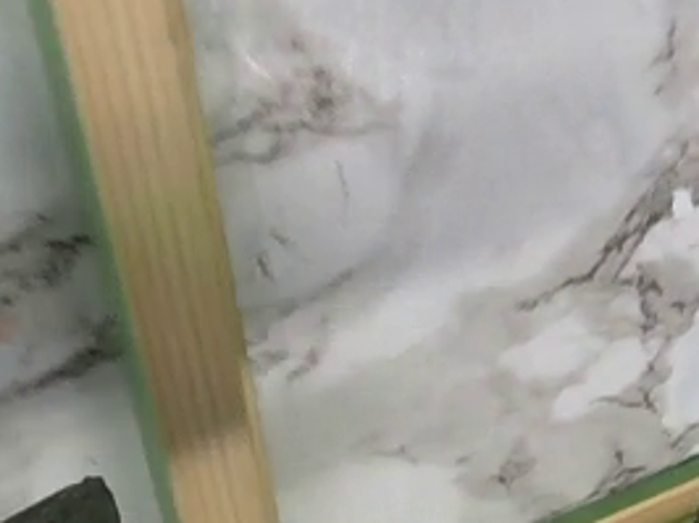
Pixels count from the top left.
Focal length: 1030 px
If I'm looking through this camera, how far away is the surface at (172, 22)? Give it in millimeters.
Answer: 149 mm.
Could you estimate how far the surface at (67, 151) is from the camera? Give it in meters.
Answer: 0.17 m.
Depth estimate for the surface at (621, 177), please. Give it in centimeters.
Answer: 21 cm.
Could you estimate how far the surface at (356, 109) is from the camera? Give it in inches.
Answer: 7 in.
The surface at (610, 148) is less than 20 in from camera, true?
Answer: Yes.
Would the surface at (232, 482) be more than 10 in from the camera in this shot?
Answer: No.
